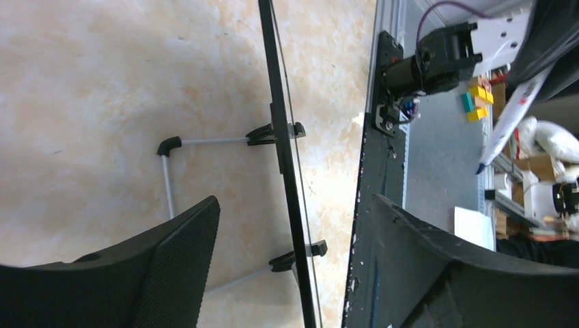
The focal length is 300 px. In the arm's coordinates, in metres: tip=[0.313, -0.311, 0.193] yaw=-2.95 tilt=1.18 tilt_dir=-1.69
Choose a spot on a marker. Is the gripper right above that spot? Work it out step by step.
Marker: at (525, 93)
Spot straight below the gripper: (294, 202)
Error right in the picture: about 0.103 m
Error up in the picture: about 0.059 m
Picture right, in the arm's axes = (cos(yaw), sin(yaw)) = (cos(-2.95), sin(-2.95)) = (-0.982, -0.190)
Picture up, in the arm's axes = (-sin(yaw), cos(yaw)) = (0.190, -0.982)
Move = error right * picture right + error up * picture up = 0.103 * (-0.982, -0.190) + 0.059 * (0.190, -0.982) = (-0.090, -0.078) m
Target = tip + move = (0.313, -0.311) + (-0.090, -0.078) = (0.223, -0.389) m
Length of the move = sqrt((-0.090)^2 + (-0.078)^2) = 0.119 m
Lined up (within 0.02 m)? 0.119 >= 0.02, so no
